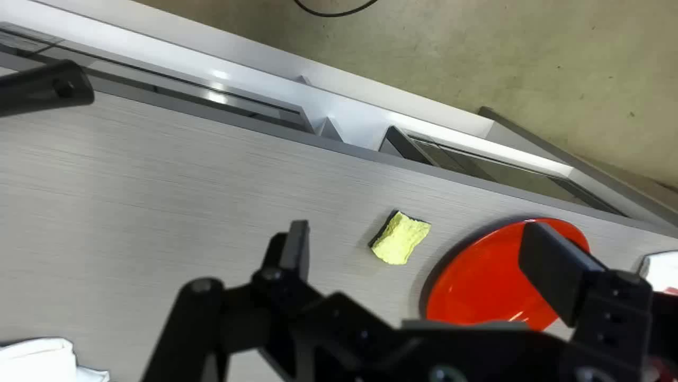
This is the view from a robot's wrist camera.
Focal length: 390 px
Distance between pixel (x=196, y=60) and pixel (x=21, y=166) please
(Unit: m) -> 0.435
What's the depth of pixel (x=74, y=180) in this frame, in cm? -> 37.7
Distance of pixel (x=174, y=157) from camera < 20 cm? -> no
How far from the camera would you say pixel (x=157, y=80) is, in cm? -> 64.2
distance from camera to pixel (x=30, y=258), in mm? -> 407
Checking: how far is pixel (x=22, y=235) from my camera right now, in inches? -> 15.4
